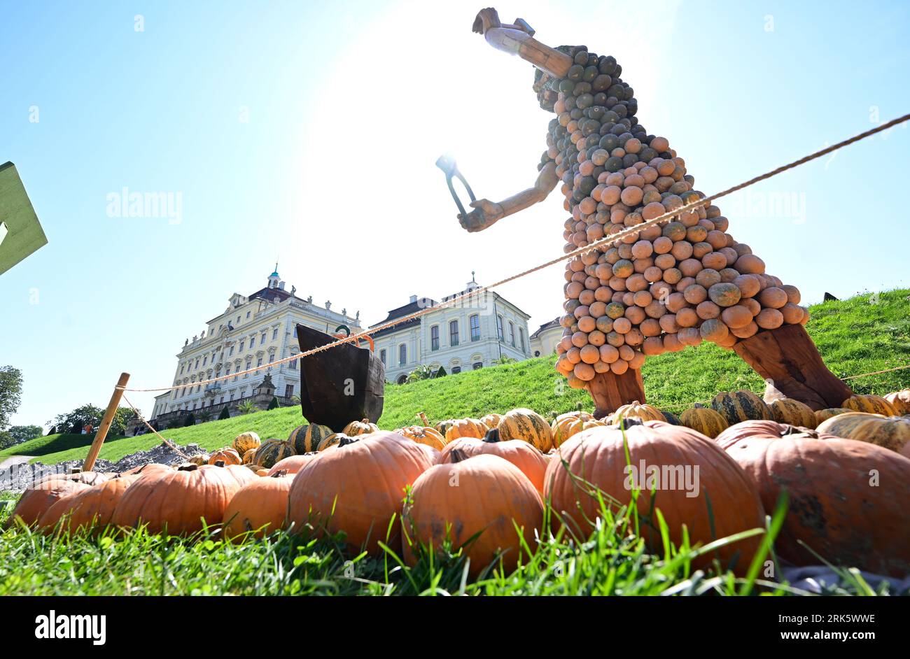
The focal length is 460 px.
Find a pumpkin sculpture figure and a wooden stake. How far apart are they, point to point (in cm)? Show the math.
Pumpkin sculpture figure: at (649, 260), depth ≈ 209.7 cm
Wooden stake: at (106, 422), depth ≈ 225.3 cm
Difference across the image ≈ 273.5 cm
Depth difference = 225.3 − 209.7 = 15.6 cm
Distance = √(difference across the image² + depth difference²) = √(273.5² + 15.6²) = 273.9 cm
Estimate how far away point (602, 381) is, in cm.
227.0
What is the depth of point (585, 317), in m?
2.249
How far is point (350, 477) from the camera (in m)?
1.187
